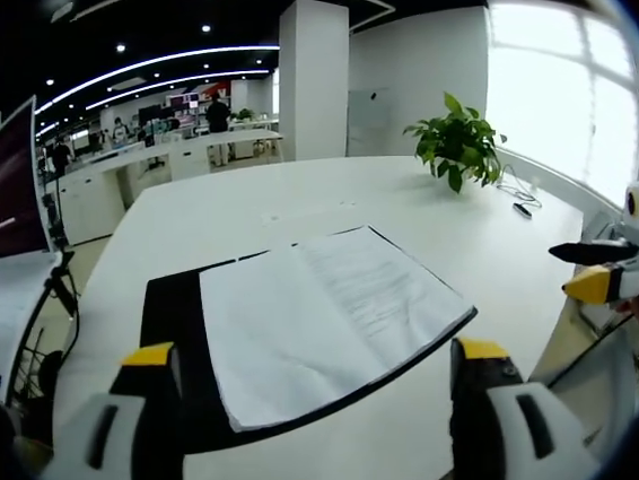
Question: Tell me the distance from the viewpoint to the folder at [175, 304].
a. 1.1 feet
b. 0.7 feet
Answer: a.

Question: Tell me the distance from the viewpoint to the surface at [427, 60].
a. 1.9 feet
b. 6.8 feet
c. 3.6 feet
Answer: b.

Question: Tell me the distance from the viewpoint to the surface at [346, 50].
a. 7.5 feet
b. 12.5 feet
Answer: a.

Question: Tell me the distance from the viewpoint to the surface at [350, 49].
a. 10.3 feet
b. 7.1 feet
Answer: a.

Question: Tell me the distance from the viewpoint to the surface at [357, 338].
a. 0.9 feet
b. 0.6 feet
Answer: a.

